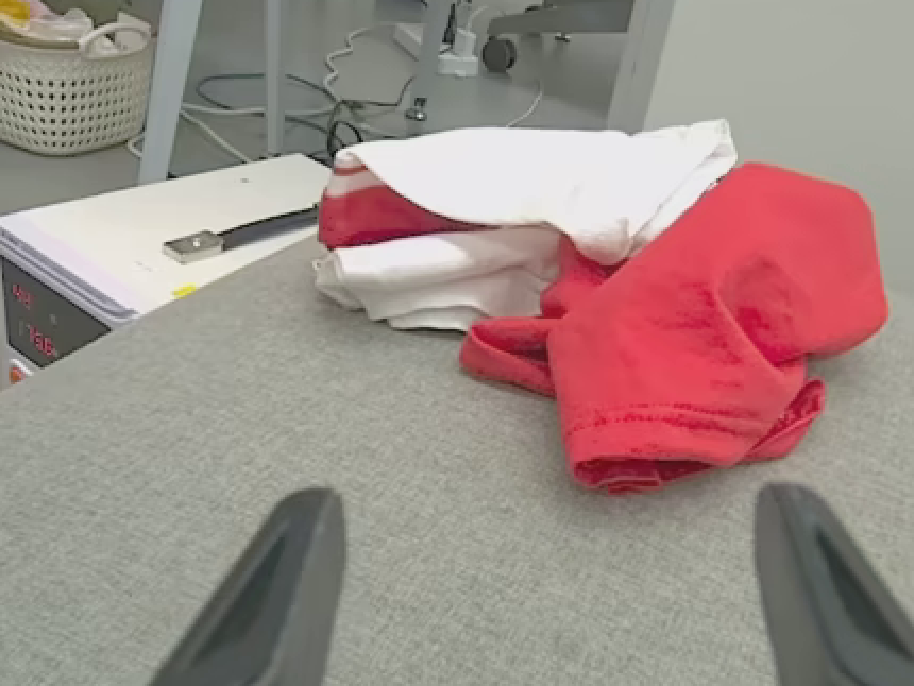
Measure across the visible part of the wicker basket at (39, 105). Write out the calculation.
Real span ≈ 12.9 cm
Edge pixels: (35, 46), (43, 154)
Span in pixels = √((43 - 35)² + (154 - 46)²) = 108 px
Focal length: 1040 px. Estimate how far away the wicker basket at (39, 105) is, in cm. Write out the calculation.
Distance from the camera = focal length × real span / span in pixels = 1040 × 12.9 / 108 = 124.2 cm
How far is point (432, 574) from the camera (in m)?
0.285
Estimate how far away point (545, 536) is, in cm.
30.3
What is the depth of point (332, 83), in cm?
179.8
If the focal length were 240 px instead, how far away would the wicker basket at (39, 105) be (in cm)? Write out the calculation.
Distance from the camera = focal length × real span / span in pixels = 240 × 12.9 / 108 = 28.7 cm
